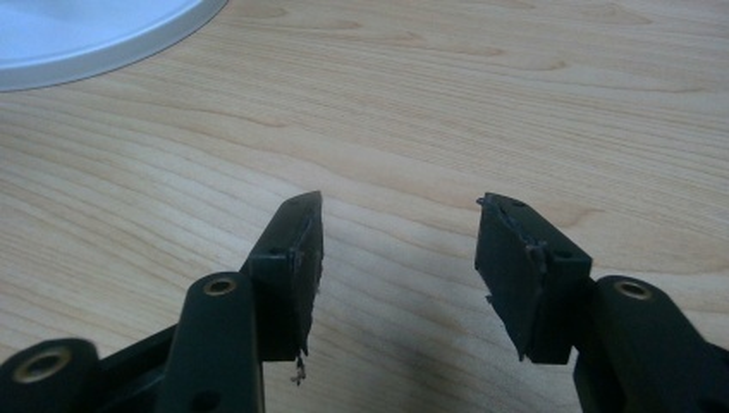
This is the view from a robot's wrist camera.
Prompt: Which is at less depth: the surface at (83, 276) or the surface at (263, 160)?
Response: surface at (83, 276)

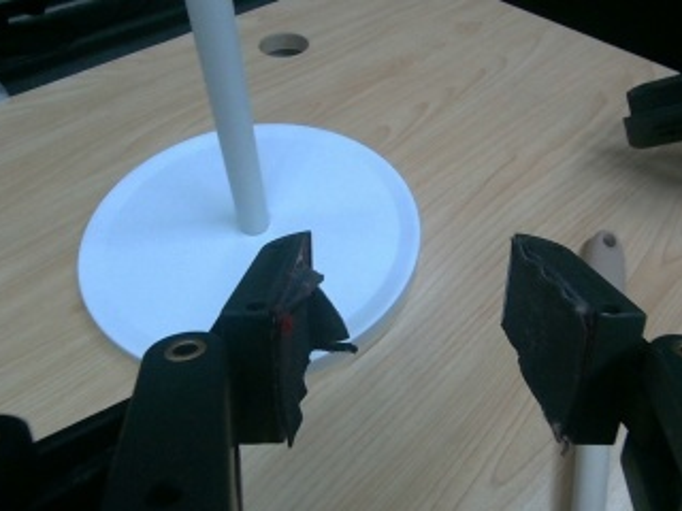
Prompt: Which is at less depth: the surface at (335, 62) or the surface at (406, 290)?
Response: surface at (406, 290)

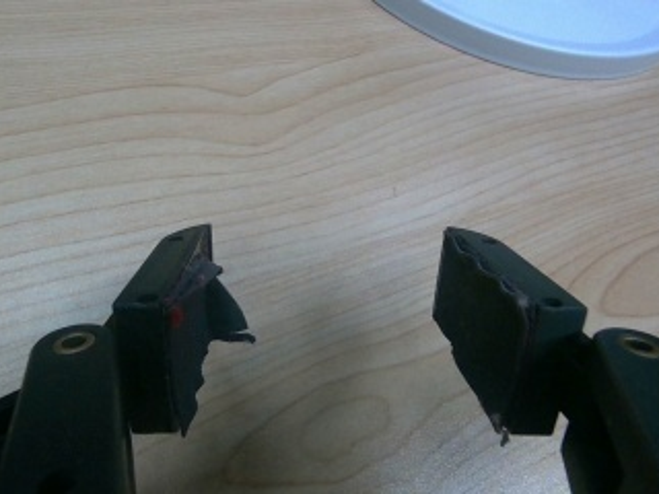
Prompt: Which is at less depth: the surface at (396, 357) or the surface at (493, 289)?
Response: surface at (493, 289)

